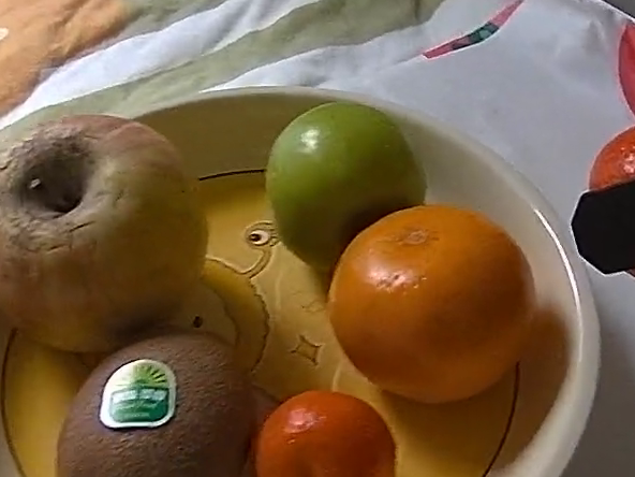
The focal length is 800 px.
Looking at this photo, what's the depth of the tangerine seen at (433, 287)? The camera is 20.5 centimetres from the tangerine seen at (433, 287).
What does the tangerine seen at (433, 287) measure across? Something like 5.6 centimetres.
